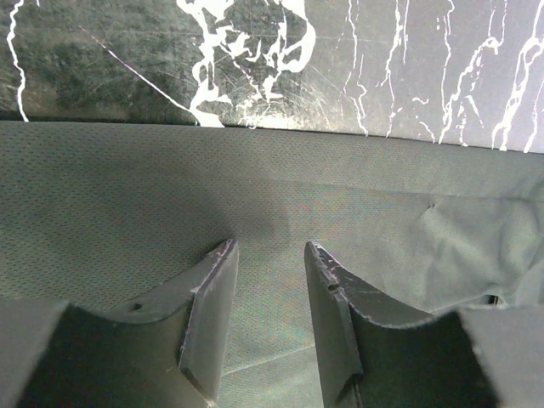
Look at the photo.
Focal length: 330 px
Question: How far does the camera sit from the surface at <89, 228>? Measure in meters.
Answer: 0.120 meters

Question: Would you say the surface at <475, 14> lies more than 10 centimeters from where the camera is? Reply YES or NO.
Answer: YES

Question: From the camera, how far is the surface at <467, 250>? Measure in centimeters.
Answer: 25.9 centimeters

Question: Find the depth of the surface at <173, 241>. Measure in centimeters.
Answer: 13.8 centimeters

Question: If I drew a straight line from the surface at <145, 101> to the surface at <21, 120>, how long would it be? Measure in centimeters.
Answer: 3.7 centimeters

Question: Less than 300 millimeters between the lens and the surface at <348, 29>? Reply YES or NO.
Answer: YES

